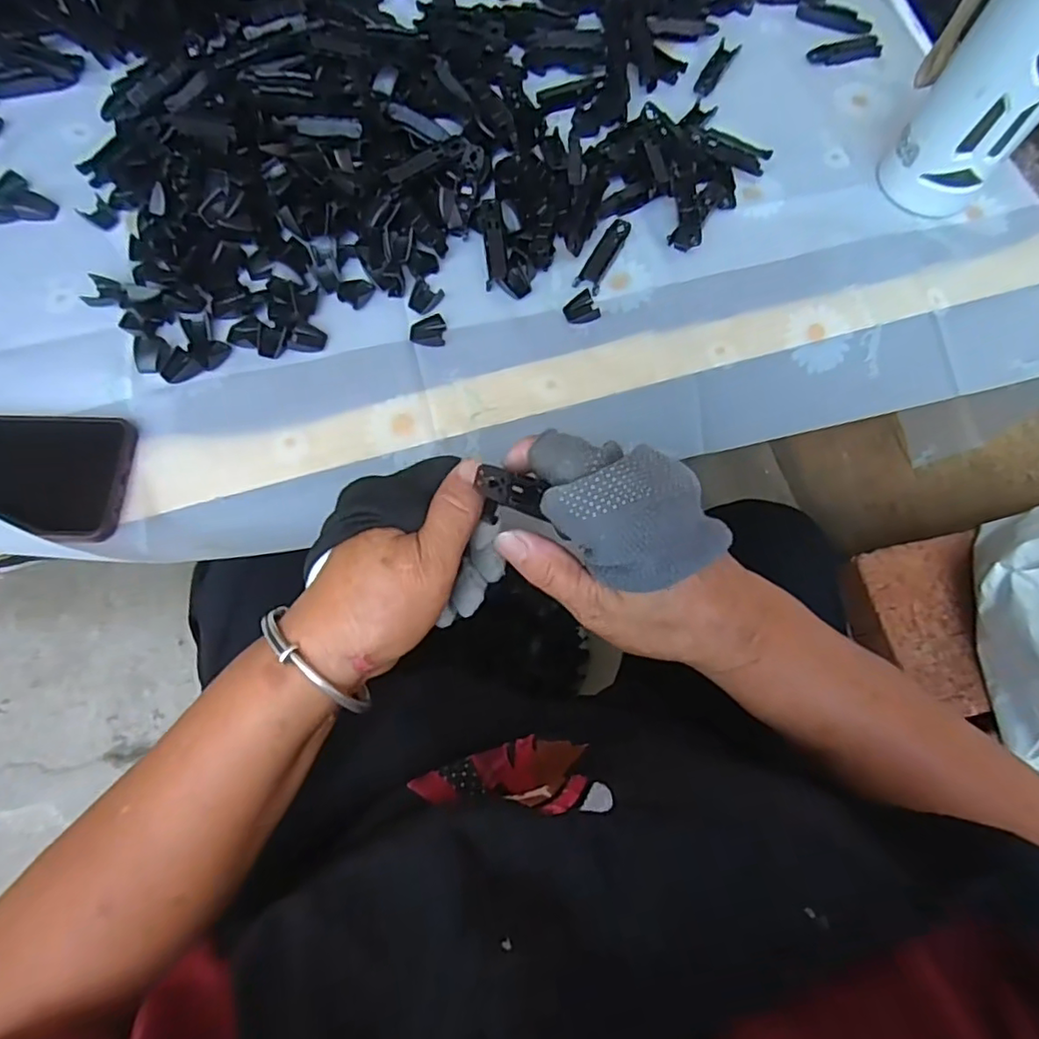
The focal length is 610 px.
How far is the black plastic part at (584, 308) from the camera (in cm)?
41.8
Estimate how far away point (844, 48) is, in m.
0.514
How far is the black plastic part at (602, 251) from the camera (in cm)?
43.5
